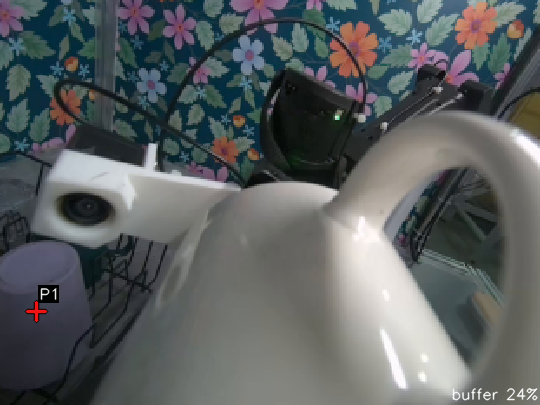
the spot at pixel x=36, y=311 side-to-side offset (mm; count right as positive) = -237
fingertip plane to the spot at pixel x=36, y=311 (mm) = 106
